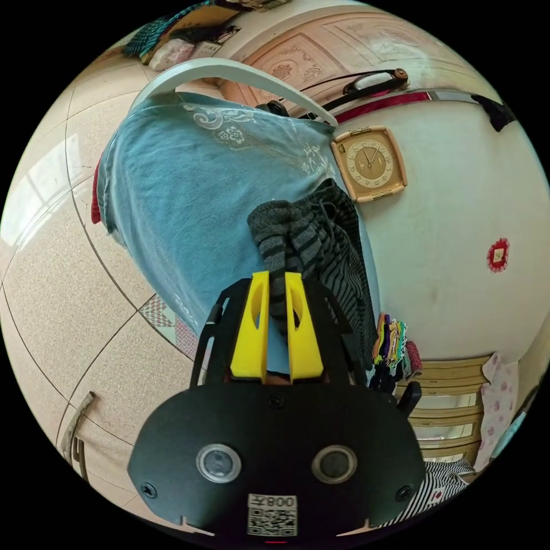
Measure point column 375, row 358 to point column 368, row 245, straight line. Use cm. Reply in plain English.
It comes to 105.2 centimetres.
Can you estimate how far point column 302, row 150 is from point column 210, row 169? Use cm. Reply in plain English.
Approximately 46.3 centimetres.
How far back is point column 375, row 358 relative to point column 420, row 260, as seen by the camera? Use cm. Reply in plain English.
Roughly 18.4 centimetres.
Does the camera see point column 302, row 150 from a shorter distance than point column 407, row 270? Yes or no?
Yes
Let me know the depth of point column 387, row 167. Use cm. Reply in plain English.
About 76.4 centimetres from the camera.
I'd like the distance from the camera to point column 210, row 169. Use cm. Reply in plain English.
I'd estimate 24.4 centimetres.
